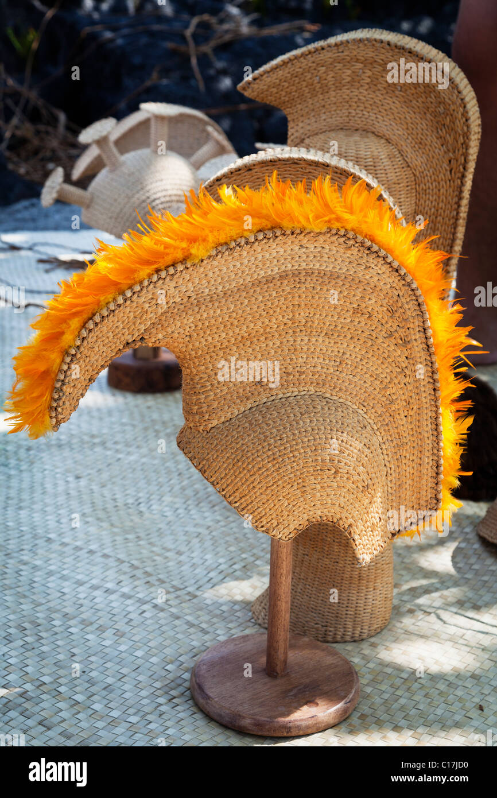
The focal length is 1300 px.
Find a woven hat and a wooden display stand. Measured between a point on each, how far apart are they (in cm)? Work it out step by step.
Woven hat: at (277, 354), depth ~ 109.6 cm
Wooden display stand: at (276, 673), depth ~ 117.4 cm
Offset across the image ~ 28.4 cm
Depth offset = 117.4 - 109.6 = 7.8 cm
Total distance = sqrt(offset across the image**2 + depth offset**2) = sqrt(28.4**2 + 7.8**2) = 29.5 cm
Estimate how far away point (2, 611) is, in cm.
128.9
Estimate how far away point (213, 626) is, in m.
1.294
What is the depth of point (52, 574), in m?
1.368
